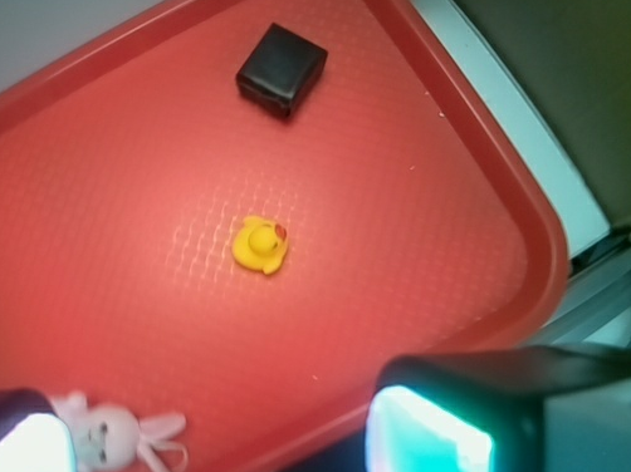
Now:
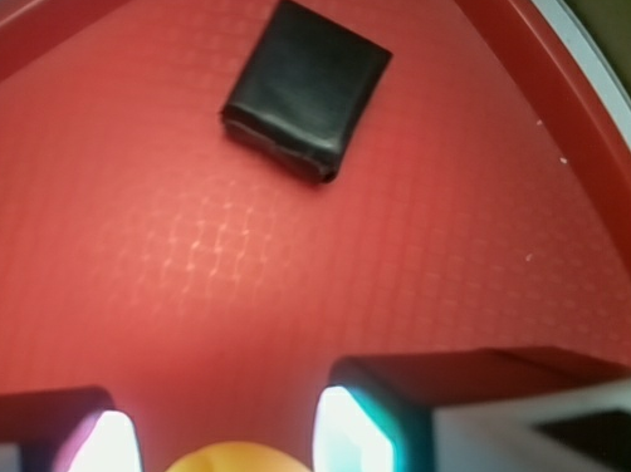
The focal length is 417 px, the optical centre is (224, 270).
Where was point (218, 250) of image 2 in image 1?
[229, 154]
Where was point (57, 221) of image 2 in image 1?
[145, 135]
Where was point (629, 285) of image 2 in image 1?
[487, 192]
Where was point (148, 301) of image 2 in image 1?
[189, 178]
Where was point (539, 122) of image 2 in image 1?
[427, 93]
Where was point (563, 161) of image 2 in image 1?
[441, 115]
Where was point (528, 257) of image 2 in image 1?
[412, 169]
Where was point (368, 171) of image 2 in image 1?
[318, 117]
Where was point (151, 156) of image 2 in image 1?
[199, 104]
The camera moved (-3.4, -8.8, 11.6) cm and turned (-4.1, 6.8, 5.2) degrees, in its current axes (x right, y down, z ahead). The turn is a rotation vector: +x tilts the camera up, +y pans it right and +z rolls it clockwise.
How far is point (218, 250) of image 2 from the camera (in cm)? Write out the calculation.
Match in image 1: (229, 154)
Lens distortion: small
Without the rotation = (229, 154) rotated by (4.1, -6.8, -5.2) degrees = (167, 122)
Shift in y = 122 − 250 = -128 px
Pixels from centre = 122 − 270 = -148 px
Depth = (focal length × move down − pixels from centre × move ahead) / shift = (417 × (-8.8) − (-148) × 11.6) / (-128) = (-3669.6 − (-1716.8)) / (-128) = -1952.8 / (-128) = 15.3 cm
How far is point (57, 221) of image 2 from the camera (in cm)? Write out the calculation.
Match in image 1: (145, 135)
Lens distortion: small
Without the rotation = (145, 135) rotated by (4.1, -6.8, -5.2) degrees = (75, 107)
Shift in y = 107 − 221 = -114 px
Pixels from centre = 107 − 270 = -163 px
Depth = (focal length × move down − pixels from centre × move ahead) / shift = (417 × (-8.8) − (-163) × 11.6) / (-114) = (-3669.6 − (-1890.8)) / (-114) = -1778.8 / (-114) = 15.6 cm
